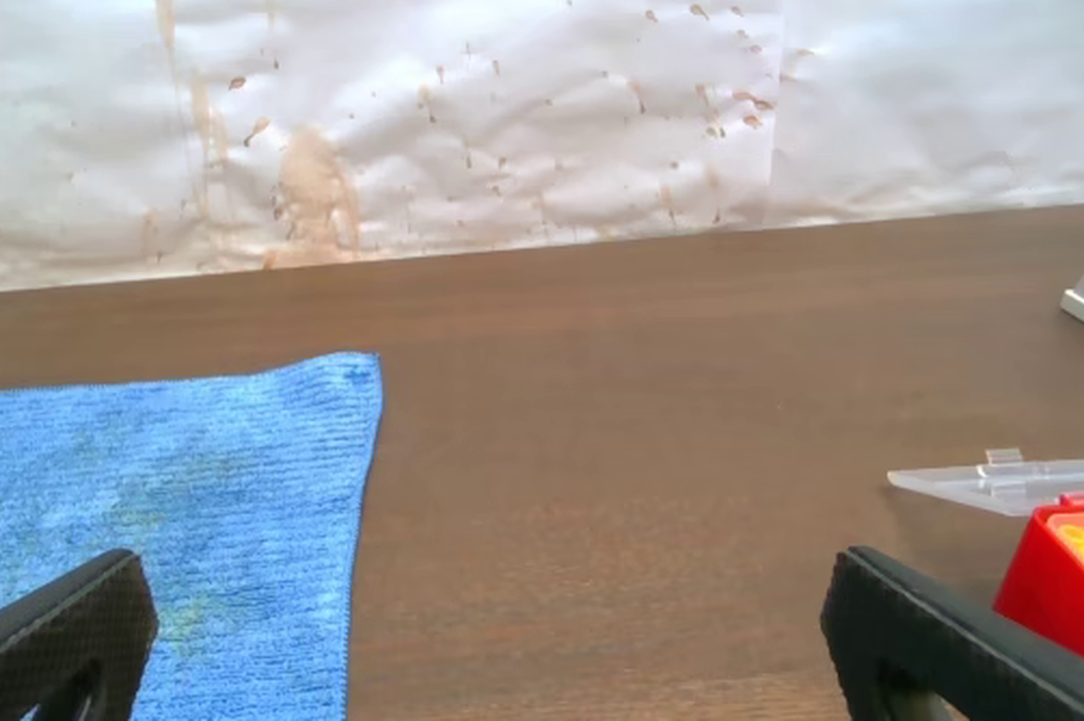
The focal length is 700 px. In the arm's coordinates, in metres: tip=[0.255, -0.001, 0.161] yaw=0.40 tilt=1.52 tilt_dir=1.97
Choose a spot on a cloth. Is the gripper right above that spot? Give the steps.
Cloth: at (199, 471)
Where the gripper would land: below the image
Error right in the image ~ -0.170 m
Error up in the image ~ 0.216 m
Image right, in the arm's axes = (cos(yaw), sin(yaw)) = (cos(0.40), sin(0.40)) = (0.921, 0.389)
Image up, in the arm's axes = (-sin(yaw), cos(yaw)) = (-0.389, 0.921)
Move = error right * image right + error up * image up = -0.170 * (0.921, 0.389) + 0.216 * (-0.389, 0.921) = (-0.241, 0.133) m
New position = tip + move = (0.255, -0.001) + (-0.241, 0.133) = (0.014, 0.132) m
Distance to move = sqrt((-0.241)**2 + 0.133**2) = 0.275 m
Lined up (within 0.02 m)? 0.275 >= 0.02, so no
